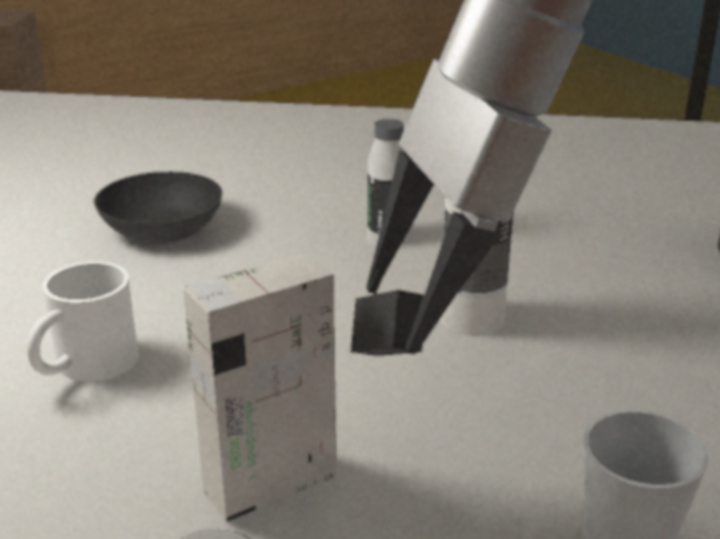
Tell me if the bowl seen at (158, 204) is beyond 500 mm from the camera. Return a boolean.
True
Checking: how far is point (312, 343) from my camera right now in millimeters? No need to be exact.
~657 mm
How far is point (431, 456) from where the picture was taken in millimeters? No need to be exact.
~743 mm
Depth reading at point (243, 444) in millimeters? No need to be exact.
~661 mm
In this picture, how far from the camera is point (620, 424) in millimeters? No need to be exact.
~642 mm
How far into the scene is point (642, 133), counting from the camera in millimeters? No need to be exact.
~1338 mm
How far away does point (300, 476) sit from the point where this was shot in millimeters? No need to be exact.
~703 mm
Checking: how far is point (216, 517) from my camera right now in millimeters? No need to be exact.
~688 mm
